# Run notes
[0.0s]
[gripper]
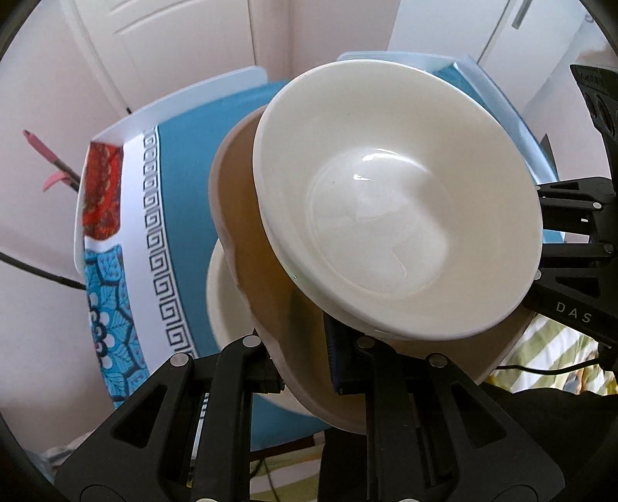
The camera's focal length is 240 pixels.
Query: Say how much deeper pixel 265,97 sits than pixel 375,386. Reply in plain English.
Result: My estimate is 8 in.
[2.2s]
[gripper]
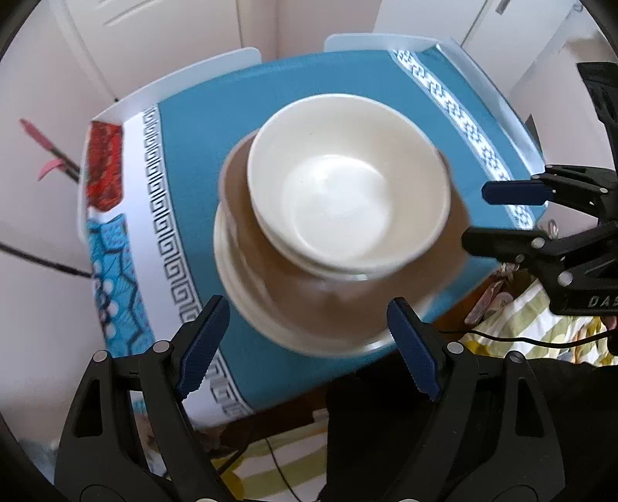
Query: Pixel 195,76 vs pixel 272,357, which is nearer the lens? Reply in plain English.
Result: Pixel 272,357 is closer to the camera.
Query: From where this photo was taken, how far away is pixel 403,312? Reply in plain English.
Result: The camera is 4 in from pixel 403,312.
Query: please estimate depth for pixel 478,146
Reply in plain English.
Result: Its depth is about 11 in.
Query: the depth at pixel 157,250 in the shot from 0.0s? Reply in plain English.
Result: It's 8 in away.
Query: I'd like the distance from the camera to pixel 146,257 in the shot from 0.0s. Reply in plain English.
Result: Roughly 8 in.
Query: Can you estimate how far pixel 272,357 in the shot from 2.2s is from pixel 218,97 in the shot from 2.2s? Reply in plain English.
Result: Around 12 in, point to point.
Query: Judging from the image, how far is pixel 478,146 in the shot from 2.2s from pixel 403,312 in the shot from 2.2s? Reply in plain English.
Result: approx 14 in
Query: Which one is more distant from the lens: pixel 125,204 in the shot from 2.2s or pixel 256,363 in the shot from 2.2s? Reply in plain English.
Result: I think pixel 125,204 in the shot from 2.2s.
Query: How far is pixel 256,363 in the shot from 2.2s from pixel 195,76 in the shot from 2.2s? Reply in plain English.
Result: They're about 14 in apart.
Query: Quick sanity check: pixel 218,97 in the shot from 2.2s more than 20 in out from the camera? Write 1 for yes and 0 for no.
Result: 0
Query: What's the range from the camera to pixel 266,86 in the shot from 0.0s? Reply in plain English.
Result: Roughly 10 in.
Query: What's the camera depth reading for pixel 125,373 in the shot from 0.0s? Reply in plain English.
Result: 6 in, roughly.
